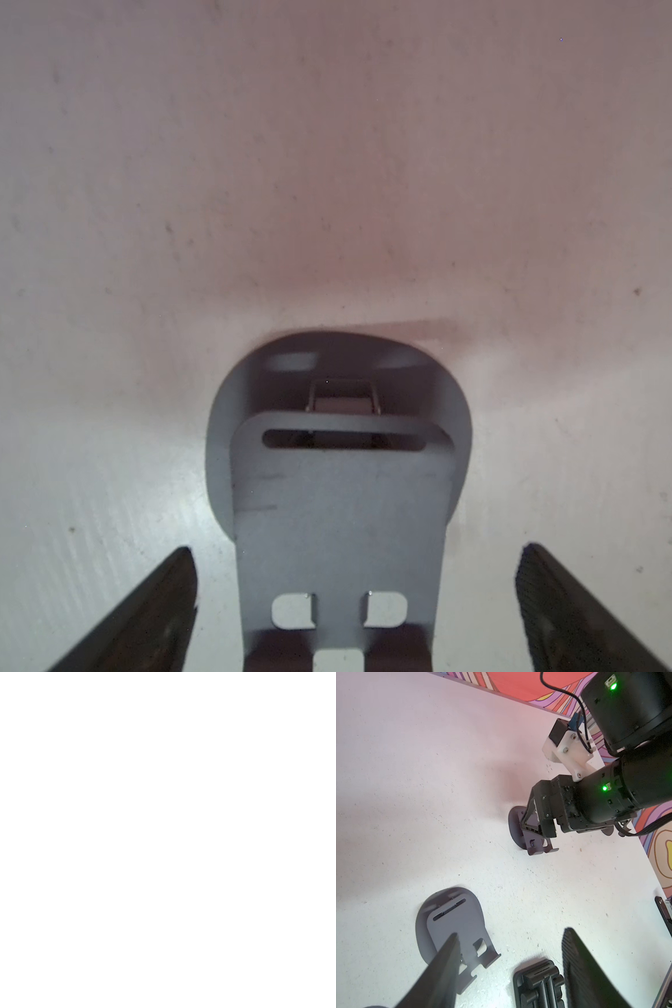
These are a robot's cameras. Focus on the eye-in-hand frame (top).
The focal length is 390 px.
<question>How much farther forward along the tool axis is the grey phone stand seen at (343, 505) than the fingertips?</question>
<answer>0.6in</answer>
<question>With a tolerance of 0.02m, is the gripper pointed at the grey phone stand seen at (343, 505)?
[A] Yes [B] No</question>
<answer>A</answer>
